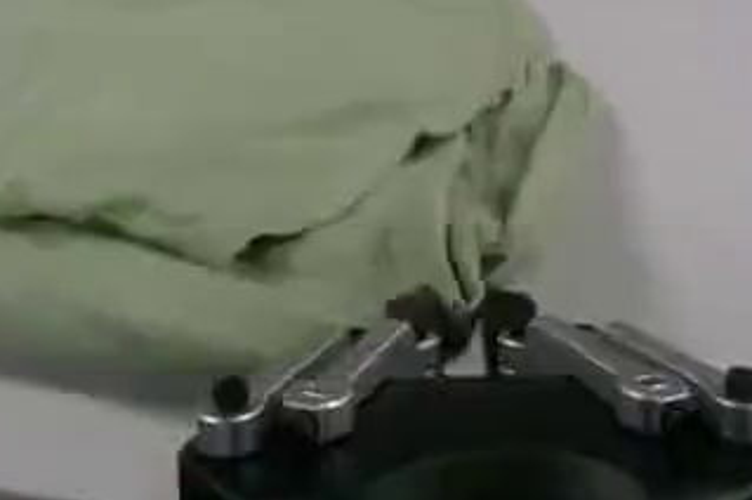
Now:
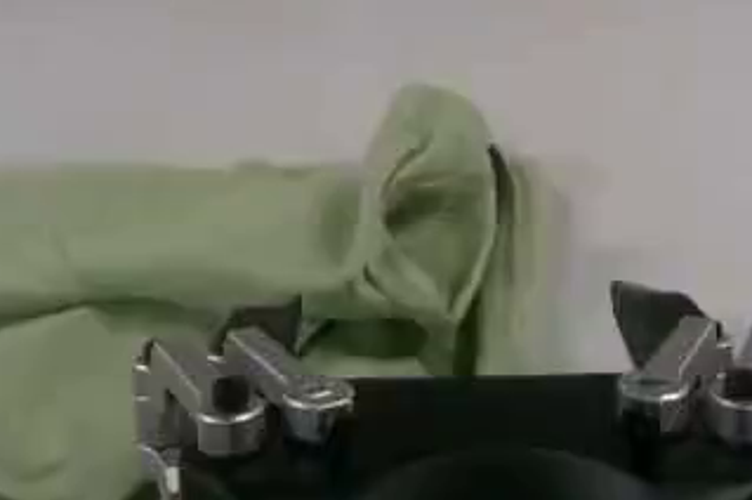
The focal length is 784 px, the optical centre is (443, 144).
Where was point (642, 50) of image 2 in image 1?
out of view
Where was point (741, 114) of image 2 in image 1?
[728, 48]
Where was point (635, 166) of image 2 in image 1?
[628, 76]
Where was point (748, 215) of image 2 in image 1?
[716, 124]
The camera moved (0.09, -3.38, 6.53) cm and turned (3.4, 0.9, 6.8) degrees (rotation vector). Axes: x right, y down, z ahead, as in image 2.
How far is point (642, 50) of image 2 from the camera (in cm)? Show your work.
In image 1: out of view, so can't triangulate
Depth by eye ≈ 48.3 cm
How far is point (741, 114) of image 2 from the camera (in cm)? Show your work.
In image 1: (728, 48)
Lens distortion: small
Without the rotation = (728, 48) rotated by (-3.4, -0.9, -6.8) degrees = (702, 63)
Disparity in y = 63 - 114 = -51 px
Pixels from centre = 63 - 144 = -81 px
Depth = (focal length * move down - pixels from centre * move ahead) / disparity = (784 * (-3.38) - (-81) * 6.53) / (-51) = (-2649.92 - (-528.93)) / (-51) = -2120.99 / (-51) = 41.6 cm
